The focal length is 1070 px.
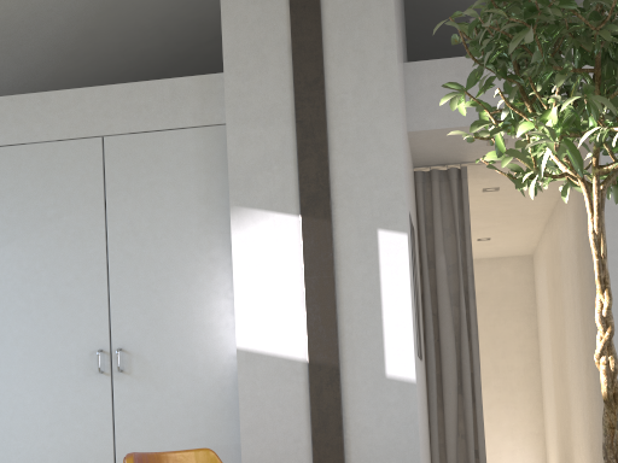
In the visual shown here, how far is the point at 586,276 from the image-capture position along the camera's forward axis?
6.38 metres

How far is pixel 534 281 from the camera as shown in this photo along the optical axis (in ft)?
33.7

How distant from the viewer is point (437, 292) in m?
6.34

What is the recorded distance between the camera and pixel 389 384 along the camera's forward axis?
472 centimetres

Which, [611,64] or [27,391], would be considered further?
[27,391]

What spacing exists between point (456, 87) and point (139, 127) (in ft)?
9.38

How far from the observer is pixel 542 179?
282 centimetres

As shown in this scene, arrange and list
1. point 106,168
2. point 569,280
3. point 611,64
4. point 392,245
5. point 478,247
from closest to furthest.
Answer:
point 611,64 < point 392,245 < point 106,168 < point 569,280 < point 478,247

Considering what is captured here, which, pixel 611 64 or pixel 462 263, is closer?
pixel 611 64

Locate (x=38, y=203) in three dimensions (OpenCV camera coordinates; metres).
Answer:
(-1.33, -0.14, 5.25)

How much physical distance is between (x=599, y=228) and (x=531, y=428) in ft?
25.6

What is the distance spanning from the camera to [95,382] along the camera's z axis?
16.6ft

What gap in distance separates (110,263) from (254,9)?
4.49 ft

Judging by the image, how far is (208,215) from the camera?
5118 mm

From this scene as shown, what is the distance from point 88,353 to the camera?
508cm

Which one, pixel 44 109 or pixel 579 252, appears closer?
pixel 44 109

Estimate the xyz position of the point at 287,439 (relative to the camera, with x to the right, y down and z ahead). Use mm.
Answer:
(-94, 931, 4732)

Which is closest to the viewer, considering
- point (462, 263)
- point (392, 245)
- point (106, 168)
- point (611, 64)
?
point (611, 64)

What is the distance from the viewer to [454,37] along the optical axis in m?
2.65

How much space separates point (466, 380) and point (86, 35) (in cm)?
300

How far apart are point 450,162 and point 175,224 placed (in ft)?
6.57

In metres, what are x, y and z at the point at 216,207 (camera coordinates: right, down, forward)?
(-0.44, -0.11, 5.12)

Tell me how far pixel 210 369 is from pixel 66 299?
79 centimetres
